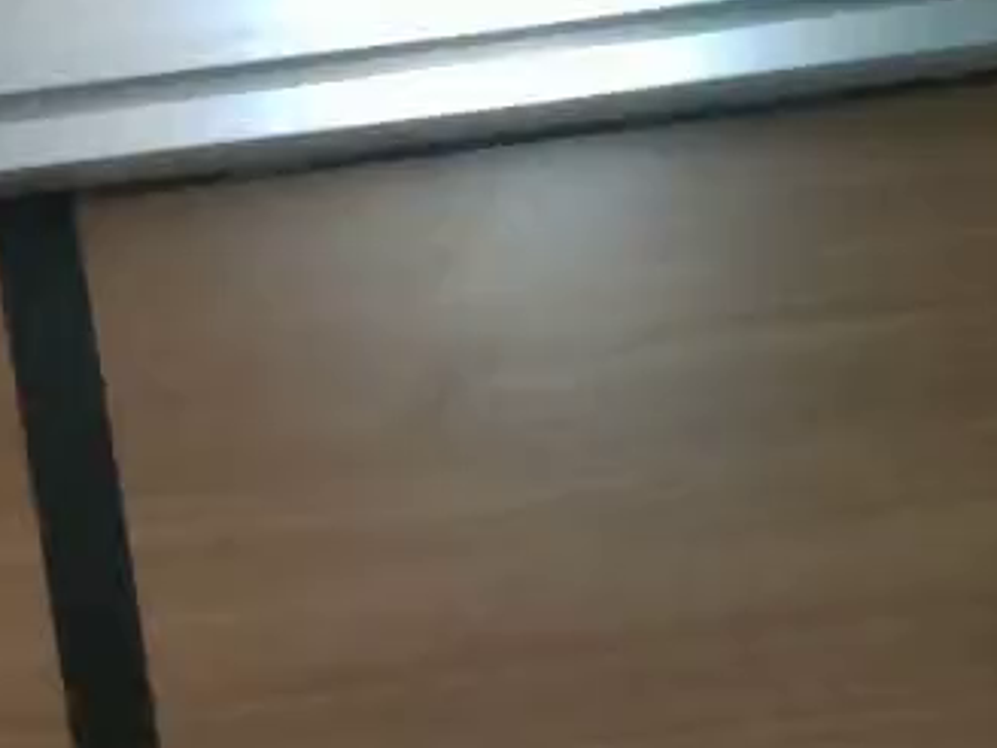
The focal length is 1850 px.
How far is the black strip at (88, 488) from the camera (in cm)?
50.5
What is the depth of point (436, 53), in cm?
46.6
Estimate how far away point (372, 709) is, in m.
0.50
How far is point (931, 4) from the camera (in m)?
0.46
